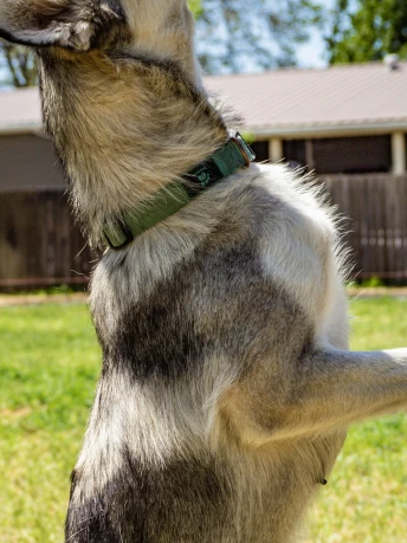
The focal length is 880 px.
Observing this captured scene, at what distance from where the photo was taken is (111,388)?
2694 mm

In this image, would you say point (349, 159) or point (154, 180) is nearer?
point (154, 180)

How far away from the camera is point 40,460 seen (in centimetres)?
623

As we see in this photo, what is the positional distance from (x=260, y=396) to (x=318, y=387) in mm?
167

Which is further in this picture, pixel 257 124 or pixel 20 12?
pixel 257 124

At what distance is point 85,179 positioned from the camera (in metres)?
2.93

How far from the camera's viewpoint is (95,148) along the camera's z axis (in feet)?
9.48

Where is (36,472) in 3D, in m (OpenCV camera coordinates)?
(-1.14, 1.38, 5.96)

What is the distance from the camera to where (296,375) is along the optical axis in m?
2.51

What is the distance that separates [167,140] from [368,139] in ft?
73.9

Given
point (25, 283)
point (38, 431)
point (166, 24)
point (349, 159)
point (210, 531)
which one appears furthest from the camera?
point (349, 159)

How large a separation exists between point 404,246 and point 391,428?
13060mm

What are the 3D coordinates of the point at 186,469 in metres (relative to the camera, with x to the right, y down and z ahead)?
(-0.05, 0.58, 2.55)

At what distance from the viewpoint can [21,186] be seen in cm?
2681

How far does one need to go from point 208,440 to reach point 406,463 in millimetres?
3670

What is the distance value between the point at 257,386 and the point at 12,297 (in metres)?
17.4

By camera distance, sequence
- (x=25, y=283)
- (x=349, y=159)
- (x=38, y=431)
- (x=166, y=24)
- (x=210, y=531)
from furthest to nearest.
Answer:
(x=349, y=159) → (x=25, y=283) → (x=38, y=431) → (x=166, y=24) → (x=210, y=531)

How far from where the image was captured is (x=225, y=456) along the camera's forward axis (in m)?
2.58

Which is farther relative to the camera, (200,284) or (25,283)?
(25,283)

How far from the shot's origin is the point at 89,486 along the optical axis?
2.60 meters

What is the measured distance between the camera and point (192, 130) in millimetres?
2897

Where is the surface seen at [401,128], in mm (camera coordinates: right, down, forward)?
(5145, -3715, 23199)

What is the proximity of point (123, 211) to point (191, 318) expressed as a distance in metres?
0.47
